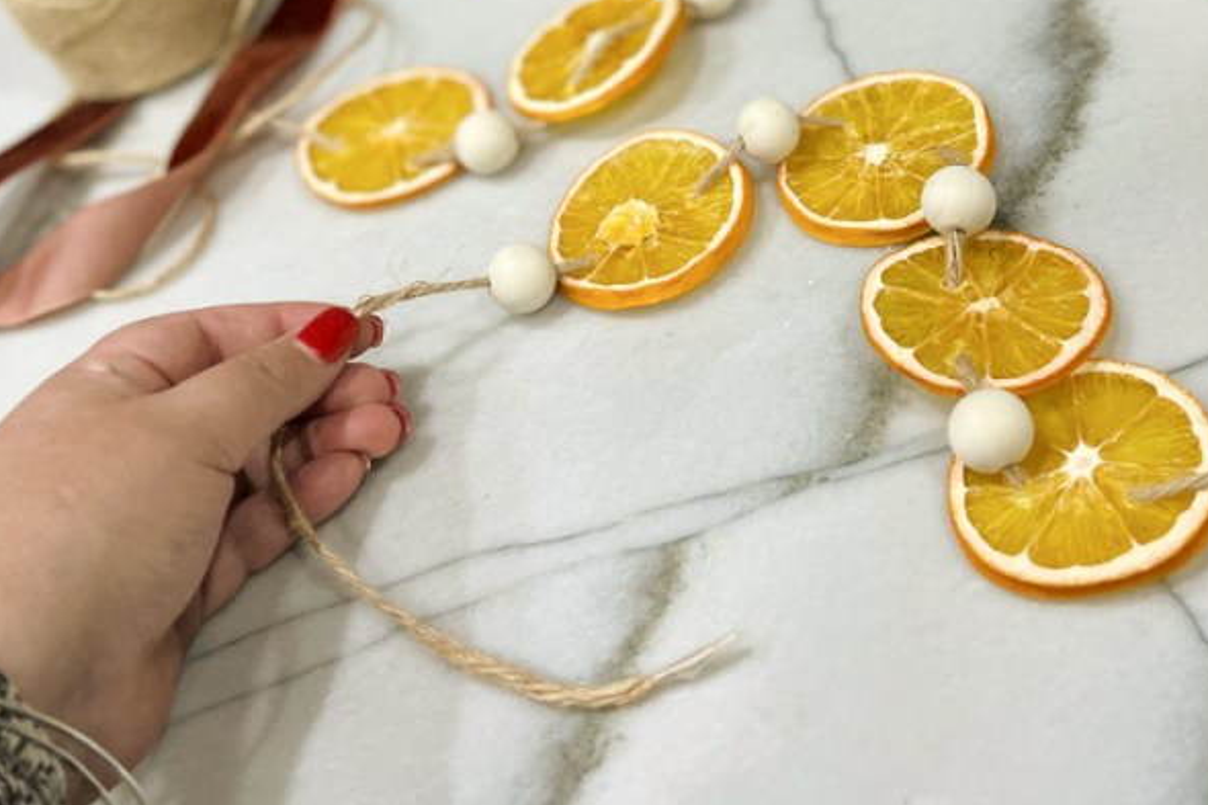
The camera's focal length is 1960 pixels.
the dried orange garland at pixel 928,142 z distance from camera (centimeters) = 54.8
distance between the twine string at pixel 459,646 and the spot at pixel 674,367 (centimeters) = 9.2
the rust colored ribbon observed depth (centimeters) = 65.7
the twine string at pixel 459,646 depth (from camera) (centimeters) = 48.0
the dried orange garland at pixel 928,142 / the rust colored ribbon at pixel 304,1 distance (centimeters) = 23.3
